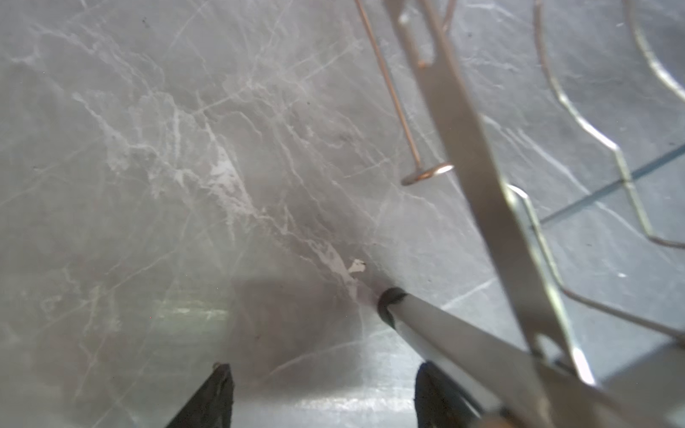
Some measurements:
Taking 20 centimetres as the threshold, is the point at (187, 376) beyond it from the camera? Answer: No.
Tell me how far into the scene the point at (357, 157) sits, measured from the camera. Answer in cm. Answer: 13.3 centimetres.
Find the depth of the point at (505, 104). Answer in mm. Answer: 147 millimetres.
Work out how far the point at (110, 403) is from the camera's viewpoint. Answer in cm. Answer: 11.0 centimetres.
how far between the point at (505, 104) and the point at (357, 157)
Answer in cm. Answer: 7.9 centimetres.
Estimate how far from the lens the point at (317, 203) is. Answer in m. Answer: 0.129 metres.
